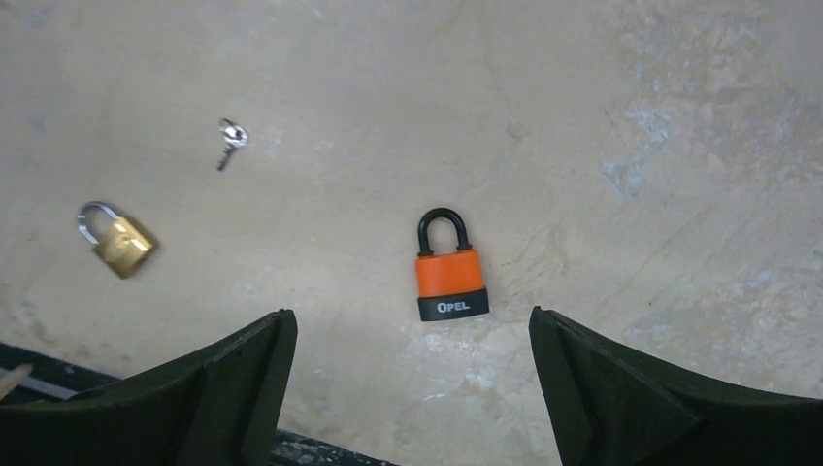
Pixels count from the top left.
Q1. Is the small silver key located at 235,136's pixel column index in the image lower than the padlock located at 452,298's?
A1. yes

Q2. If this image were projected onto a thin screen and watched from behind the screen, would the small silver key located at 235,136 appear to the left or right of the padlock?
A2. right

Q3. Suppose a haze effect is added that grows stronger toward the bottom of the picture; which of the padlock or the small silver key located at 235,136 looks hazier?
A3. the padlock

